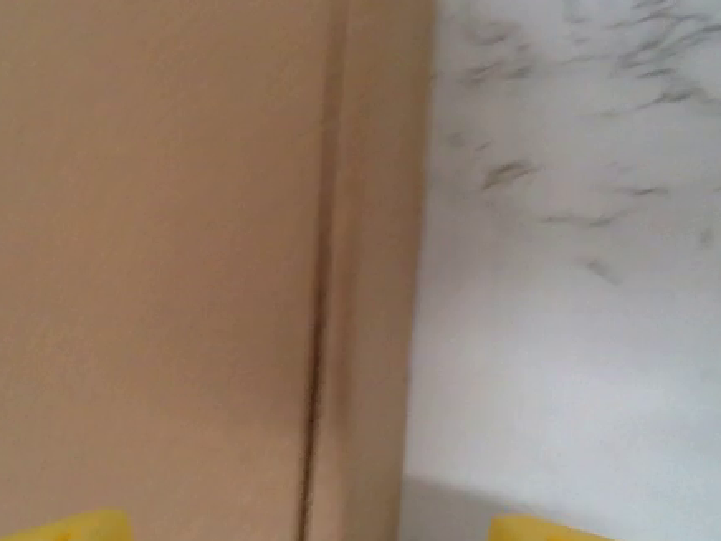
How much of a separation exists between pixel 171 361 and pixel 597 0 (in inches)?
5.43

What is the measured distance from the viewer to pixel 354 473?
0.140 m

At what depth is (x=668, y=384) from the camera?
0.525 ft

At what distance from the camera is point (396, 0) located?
0.152 meters

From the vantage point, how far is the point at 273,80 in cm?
14.3

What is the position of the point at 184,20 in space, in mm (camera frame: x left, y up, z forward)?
(42, 59, 152)

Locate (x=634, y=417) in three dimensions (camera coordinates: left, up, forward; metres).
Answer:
(-0.066, -0.036, 0.162)

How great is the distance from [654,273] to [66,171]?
0.486ft

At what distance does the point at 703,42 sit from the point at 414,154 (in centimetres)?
7.2

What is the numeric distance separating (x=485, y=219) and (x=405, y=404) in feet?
0.179

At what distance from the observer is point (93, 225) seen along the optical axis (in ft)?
0.519

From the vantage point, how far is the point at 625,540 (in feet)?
0.529

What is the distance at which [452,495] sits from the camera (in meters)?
0.176

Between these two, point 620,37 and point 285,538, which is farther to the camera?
point 620,37

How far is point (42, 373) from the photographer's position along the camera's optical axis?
16.2 centimetres

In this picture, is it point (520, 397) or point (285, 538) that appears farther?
point (520, 397)

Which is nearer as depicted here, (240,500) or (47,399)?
(240,500)

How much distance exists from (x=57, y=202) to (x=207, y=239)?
0.158 ft

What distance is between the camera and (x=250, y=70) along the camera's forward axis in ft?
0.475

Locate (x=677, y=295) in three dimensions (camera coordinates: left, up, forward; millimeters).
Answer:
(-75, -6, 160)

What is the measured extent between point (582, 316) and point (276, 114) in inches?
3.56
